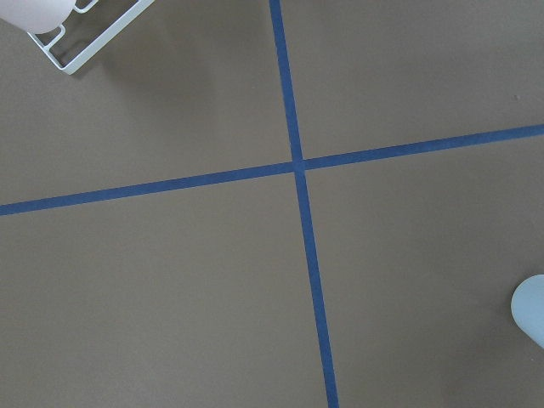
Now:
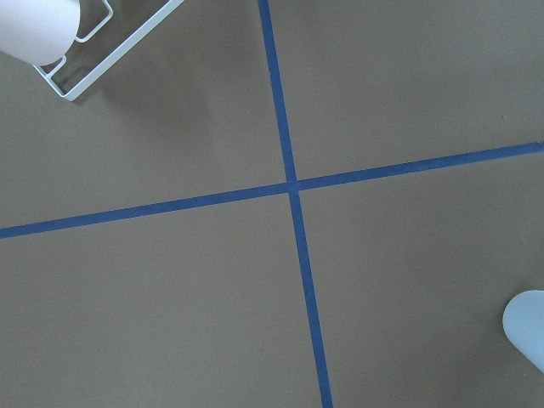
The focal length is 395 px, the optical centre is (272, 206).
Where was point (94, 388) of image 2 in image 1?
[93, 369]
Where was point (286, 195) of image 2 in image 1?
[292, 174]
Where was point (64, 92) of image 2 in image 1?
[62, 65]
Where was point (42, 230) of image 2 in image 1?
[39, 208]
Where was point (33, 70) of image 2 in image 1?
[31, 41]
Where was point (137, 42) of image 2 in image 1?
[138, 13]
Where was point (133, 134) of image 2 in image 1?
[134, 110]
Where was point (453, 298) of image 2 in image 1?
[461, 282]
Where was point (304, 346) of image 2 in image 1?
[308, 329]
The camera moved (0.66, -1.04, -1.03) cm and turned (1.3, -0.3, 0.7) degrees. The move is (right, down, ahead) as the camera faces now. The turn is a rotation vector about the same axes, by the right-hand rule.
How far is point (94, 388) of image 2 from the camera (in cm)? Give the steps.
Match in image 1: (93, 369)
Lens distortion: small
With the camera's turn undone = (93, 369) rotated by (-1.3, 0.3, -0.7) degrees = (96, 381)
Parallax in y = 381 − 388 = -7 px, too small to triangulate
Depth ≈ 38.9 cm
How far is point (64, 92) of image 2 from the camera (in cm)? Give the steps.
Match in image 1: (62, 65)
Lens distortion: small
With the camera's turn undone = (62, 65) rotated by (-1.3, 0.3, -0.7) degrees = (65, 78)
Parallax in y = 78 − 92 = -14 px
Pixels from centre = 78 − 206 = -128 px
Depth = (focal length × move down − pixels from centre × move ahead) / parallax = (395 × (-1.04) − (-128) × (-1.03)) / (-14) = (-410.8 − 131.84) / (-14) = -542.64 / (-14) = 38.8 cm
